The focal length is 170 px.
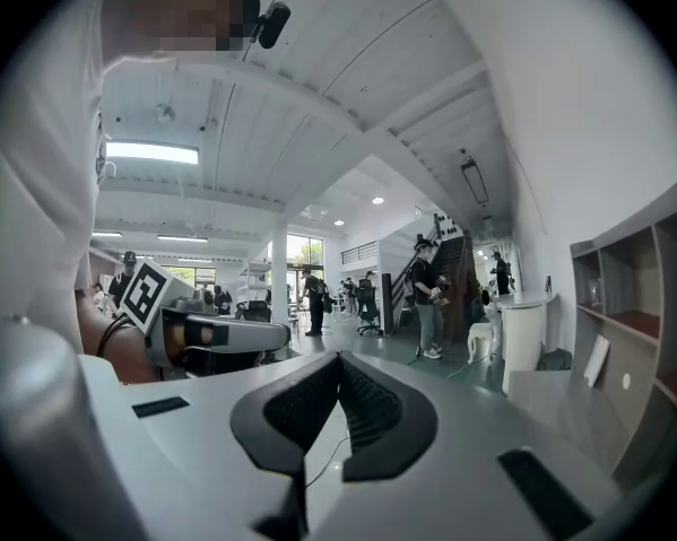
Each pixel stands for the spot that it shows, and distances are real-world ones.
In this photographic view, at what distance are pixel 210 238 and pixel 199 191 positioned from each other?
202.8 cm

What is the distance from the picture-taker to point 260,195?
2.79 meters

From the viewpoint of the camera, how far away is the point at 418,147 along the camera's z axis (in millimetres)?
1791

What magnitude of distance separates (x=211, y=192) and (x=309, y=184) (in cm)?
170.7

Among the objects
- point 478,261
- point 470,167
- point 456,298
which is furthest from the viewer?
point 478,261

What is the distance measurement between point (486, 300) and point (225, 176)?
23.131 feet

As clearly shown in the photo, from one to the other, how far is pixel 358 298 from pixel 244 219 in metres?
3.18

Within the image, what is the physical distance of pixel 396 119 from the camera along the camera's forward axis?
1.23 metres

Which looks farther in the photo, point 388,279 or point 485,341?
point 388,279

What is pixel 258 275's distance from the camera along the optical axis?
386.9 cm

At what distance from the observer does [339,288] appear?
4612mm

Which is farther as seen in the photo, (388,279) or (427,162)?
(388,279)

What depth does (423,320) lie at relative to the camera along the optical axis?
80.43 inches

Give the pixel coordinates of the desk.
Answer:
[569, 401]

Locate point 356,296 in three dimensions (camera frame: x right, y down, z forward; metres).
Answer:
(0.414, 0.599, 3.864)

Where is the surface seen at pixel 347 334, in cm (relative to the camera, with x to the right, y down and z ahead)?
(20.0, 146.6, 373.0)

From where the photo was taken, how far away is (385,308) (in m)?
3.55

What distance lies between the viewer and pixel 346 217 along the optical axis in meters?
4.87
